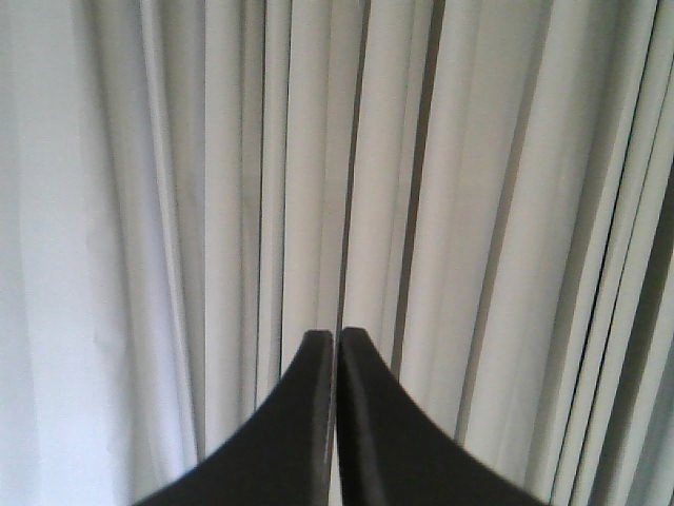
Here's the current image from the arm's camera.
(1) depth check: the point at (x=34, y=279) vs the point at (x=165, y=386), which is farther
Solution: The point at (x=165, y=386) lies farther out.
(2) Camera-to-point at (x=440, y=162) range? A rough figure will do.
Solution: The point at (x=440, y=162) sits about 79 cm away.
(3) The point at (x=362, y=108) is it farther from camera than the point at (x=401, y=298)? (yes/no)
Solution: no
(4) Which one is closer to the lens, the point at (x=212, y=367) or the point at (x=359, y=378), in this image?
Solution: The point at (x=359, y=378) is the nearer one.
